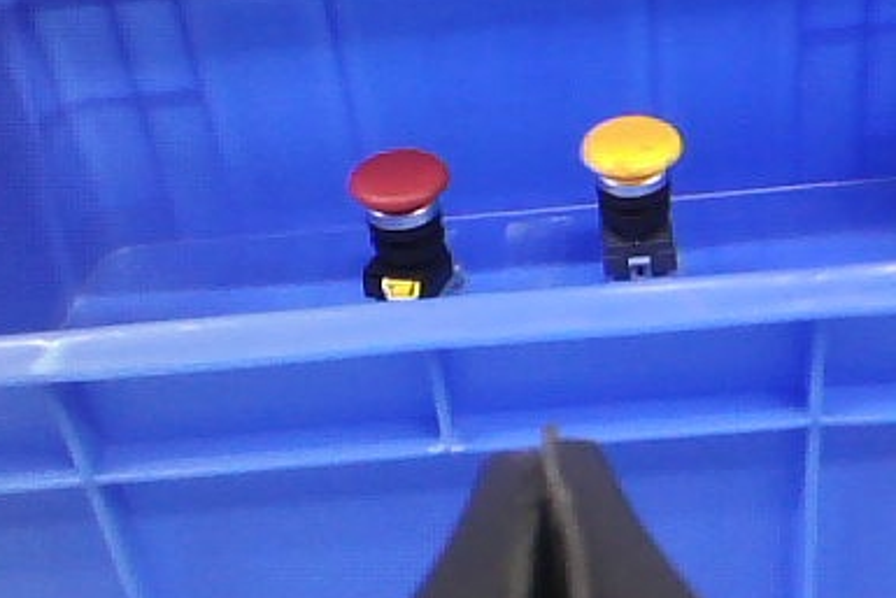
To grasp the red button near (396, 182), the gripper must open about 3.7 cm.
The yellow button near (629, 147) is roughly 3.7 cm across.
Of the two, the red button near (396, 182) and the blue bin near (122, 478), the one nearest the camera is the blue bin.
